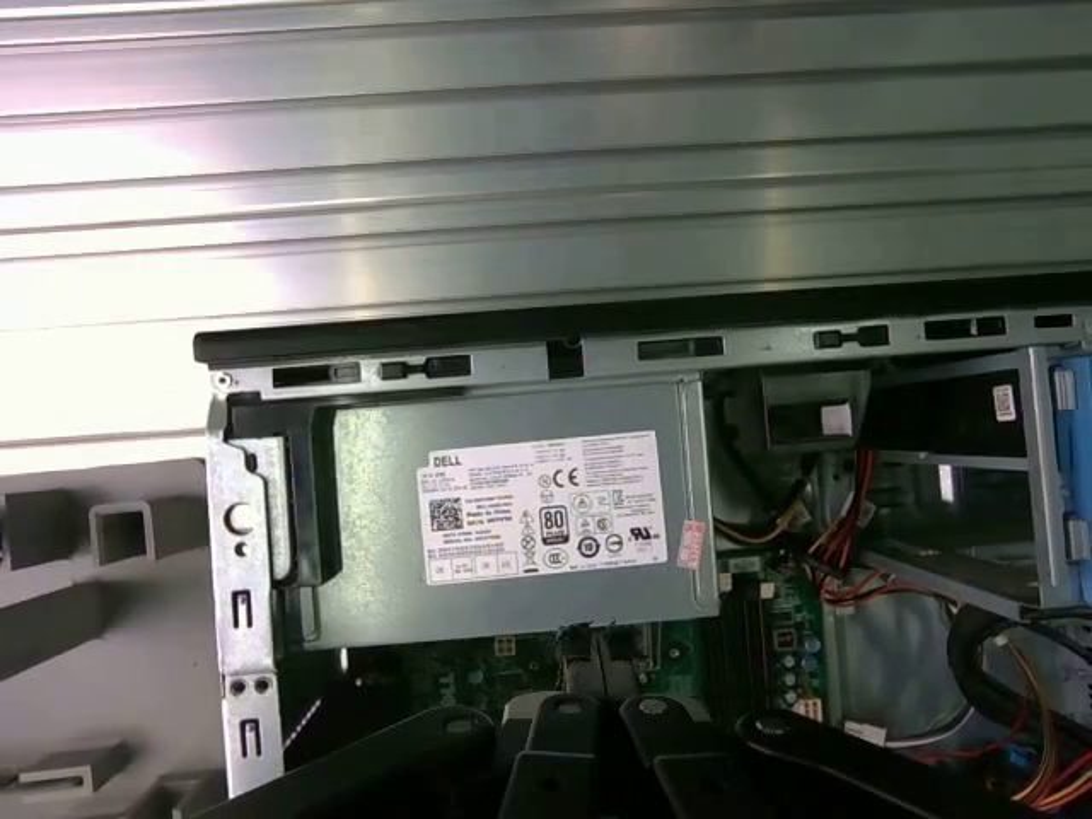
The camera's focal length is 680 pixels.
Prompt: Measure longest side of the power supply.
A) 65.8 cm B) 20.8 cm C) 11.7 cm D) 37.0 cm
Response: C

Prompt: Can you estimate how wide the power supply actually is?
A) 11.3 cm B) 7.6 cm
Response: B

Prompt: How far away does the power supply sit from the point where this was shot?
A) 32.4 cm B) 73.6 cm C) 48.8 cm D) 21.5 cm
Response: D

